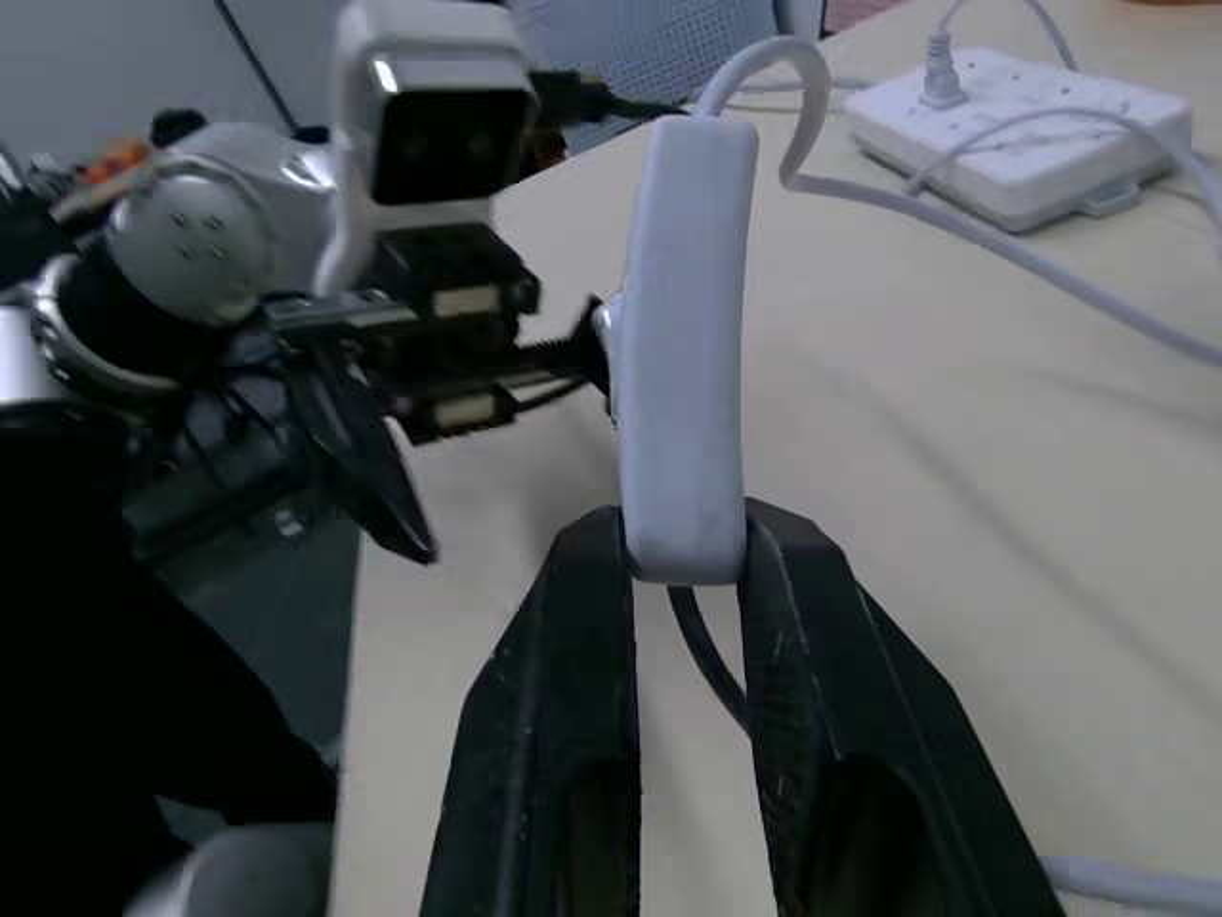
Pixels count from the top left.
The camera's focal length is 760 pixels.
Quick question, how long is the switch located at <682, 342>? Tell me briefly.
Around 6 cm, longest side.

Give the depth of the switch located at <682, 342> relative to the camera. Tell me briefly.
About 9 cm.

